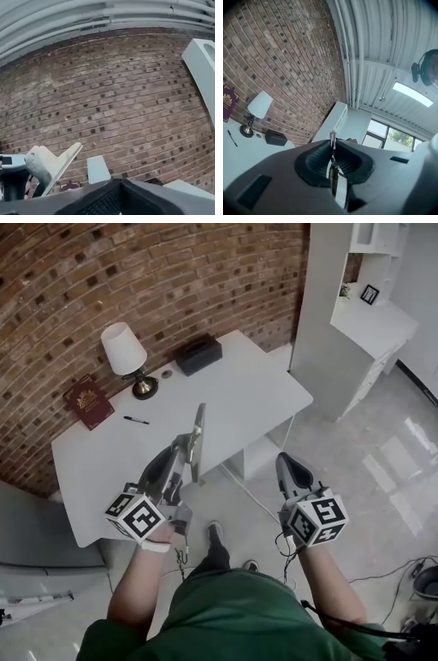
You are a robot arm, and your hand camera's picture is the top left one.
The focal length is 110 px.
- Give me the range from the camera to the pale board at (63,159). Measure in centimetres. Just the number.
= 20.5
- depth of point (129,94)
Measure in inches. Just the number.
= 40.2
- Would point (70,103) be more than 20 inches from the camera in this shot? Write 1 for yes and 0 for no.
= 1
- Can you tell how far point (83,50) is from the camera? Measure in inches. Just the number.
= 49.5
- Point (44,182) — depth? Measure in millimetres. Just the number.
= 173
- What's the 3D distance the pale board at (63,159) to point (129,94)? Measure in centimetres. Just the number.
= 89.3
